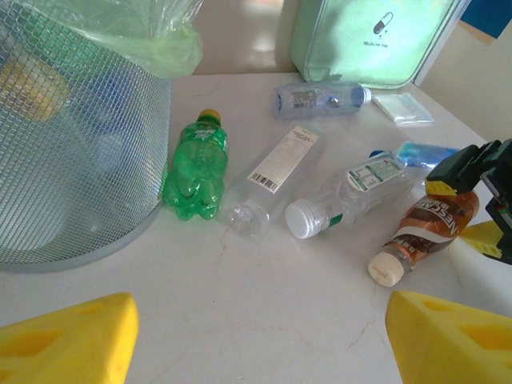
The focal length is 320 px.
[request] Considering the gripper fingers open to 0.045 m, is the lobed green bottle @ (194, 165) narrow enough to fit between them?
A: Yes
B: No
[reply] B: No
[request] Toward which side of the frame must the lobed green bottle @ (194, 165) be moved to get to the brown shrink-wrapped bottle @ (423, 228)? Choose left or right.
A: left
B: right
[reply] B: right
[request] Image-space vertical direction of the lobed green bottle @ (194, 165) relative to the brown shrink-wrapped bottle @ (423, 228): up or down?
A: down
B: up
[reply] B: up
